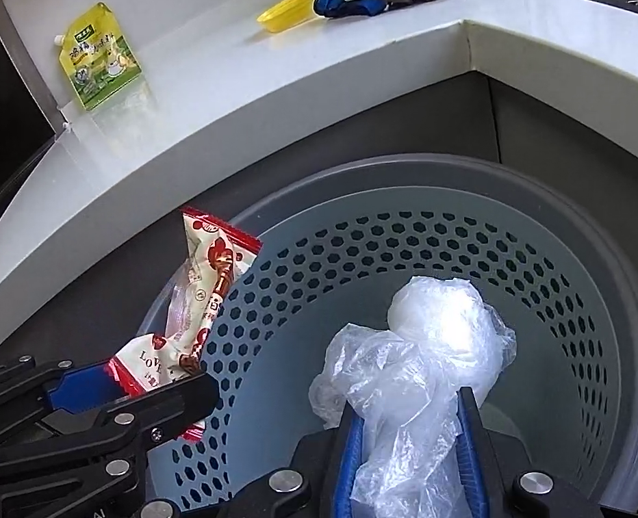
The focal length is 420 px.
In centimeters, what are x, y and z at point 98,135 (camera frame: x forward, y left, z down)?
(39.6, 24.2, -13.4)

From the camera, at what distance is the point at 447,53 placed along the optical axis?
0.23 m

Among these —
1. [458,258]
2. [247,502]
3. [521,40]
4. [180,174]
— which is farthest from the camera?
[458,258]

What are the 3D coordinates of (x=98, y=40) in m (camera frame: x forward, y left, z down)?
(0.619, 0.423, -0.399)

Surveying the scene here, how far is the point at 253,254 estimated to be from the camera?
0.705 ft

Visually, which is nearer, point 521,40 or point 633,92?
point 633,92

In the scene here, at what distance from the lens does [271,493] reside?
0.234ft

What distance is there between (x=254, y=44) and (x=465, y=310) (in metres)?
0.35

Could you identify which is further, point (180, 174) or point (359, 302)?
point (359, 302)

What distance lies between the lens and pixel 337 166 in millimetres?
266

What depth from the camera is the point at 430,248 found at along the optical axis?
0.28 m

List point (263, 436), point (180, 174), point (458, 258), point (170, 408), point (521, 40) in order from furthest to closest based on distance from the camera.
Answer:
1. point (263, 436)
2. point (458, 258)
3. point (180, 174)
4. point (521, 40)
5. point (170, 408)

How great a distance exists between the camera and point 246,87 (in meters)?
0.26

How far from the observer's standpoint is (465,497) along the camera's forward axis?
82mm

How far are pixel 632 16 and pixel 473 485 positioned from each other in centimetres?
26.7

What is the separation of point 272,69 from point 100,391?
0.22 meters

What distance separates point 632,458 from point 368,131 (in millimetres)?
234

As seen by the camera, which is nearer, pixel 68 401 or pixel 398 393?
pixel 398 393

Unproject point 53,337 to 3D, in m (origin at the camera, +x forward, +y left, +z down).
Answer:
(0.277, 0.211, 0.051)

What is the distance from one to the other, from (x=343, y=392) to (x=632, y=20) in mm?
250

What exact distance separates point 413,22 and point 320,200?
0.14 m

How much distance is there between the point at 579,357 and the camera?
7.45 inches

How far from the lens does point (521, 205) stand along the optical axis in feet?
0.66
